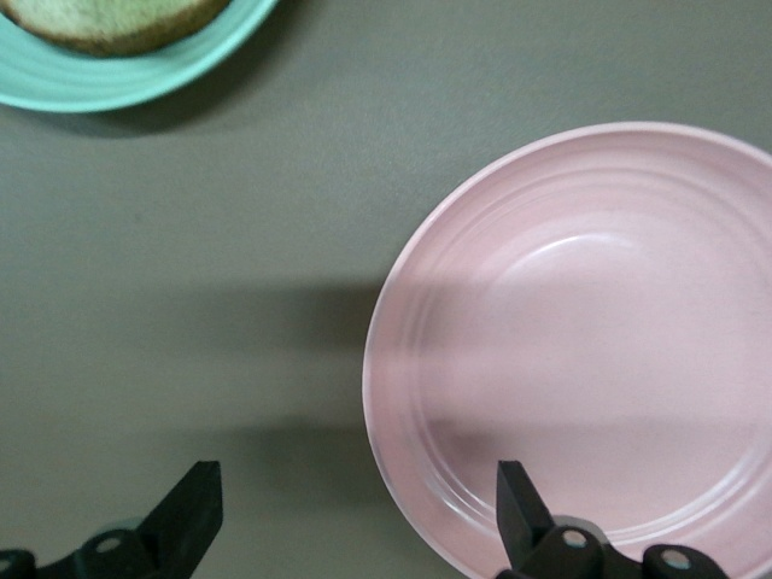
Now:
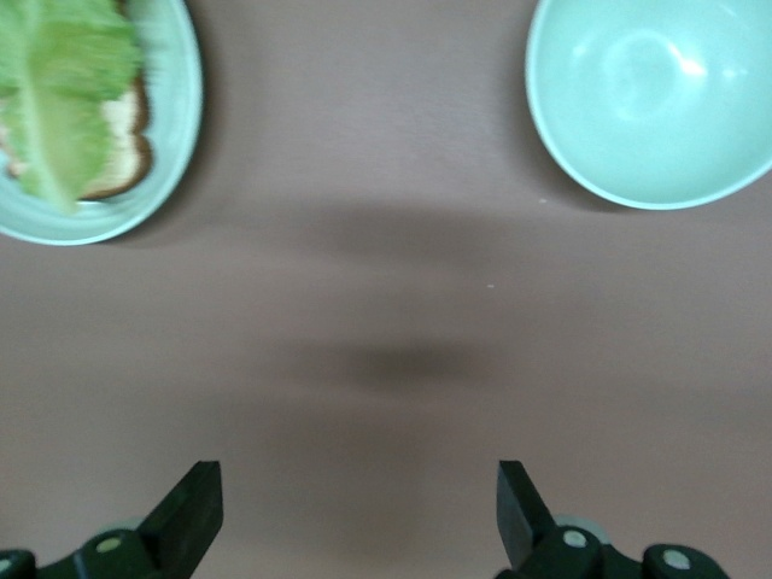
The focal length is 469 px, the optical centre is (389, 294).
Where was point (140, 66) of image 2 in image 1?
out of view
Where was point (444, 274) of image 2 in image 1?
[725, 101]
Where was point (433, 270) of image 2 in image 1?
[707, 98]
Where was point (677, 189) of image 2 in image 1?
out of view
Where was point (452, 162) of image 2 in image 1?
out of view
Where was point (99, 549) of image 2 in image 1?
on the gripper
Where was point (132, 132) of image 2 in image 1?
out of view
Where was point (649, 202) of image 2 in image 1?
out of view
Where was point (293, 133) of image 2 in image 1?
out of view
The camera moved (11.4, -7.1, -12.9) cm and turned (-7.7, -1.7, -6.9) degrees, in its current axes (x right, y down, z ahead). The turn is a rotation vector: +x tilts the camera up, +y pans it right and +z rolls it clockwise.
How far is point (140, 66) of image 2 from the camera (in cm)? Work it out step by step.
In image 1: out of view, so can't triangulate
Depth by eye ≈ 27.2 cm
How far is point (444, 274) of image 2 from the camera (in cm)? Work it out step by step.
In image 1: (725, 101)
Lens distortion: small
With the camera's turn undone = (725, 101) rotated by (7.7, 1.7, 6.9) degrees = (796, 65)
Disparity in x = 796 - 444 = 352 px
Pixels from centre = 796 - 389 = 407 px
Depth = (focal length × move right - pixels from centre × move ahead) / disparity = (469 × 11.4 - 407 × (-12.9)) / 352 = (5346.6 - (-5250.3)) / 352 = 10596.9 / 352 = 30.1 cm
